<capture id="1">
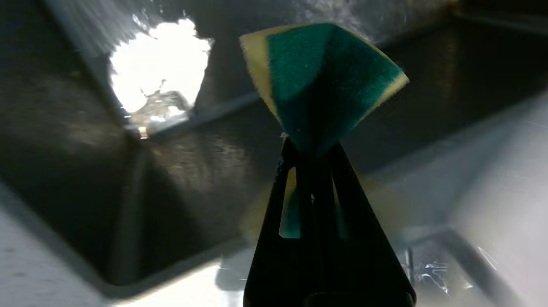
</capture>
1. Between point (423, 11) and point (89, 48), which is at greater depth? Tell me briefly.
That would be point (423, 11).
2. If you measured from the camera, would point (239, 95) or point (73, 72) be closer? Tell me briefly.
Point (73, 72) is closer to the camera.
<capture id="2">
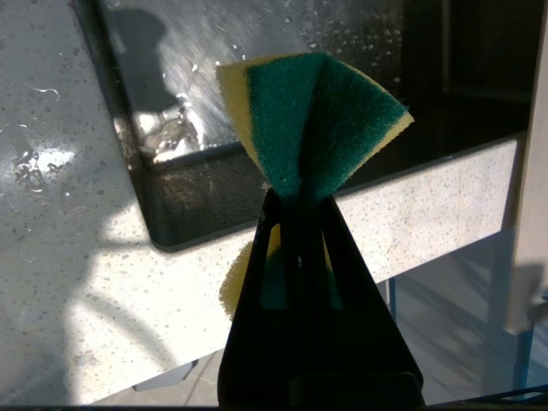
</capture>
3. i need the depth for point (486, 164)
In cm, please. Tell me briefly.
It's 37.1 centimetres away.
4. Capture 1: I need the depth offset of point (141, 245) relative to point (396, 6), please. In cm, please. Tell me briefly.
Around -16.2 centimetres, I think.
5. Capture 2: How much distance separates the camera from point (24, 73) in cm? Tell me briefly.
20.8 centimetres from the camera.
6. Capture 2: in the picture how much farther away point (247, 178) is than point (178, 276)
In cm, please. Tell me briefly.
Estimated 11.3 centimetres.
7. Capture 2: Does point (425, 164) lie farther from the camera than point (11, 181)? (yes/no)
yes
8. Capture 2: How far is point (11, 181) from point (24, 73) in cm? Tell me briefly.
That's roughly 6.5 centimetres.
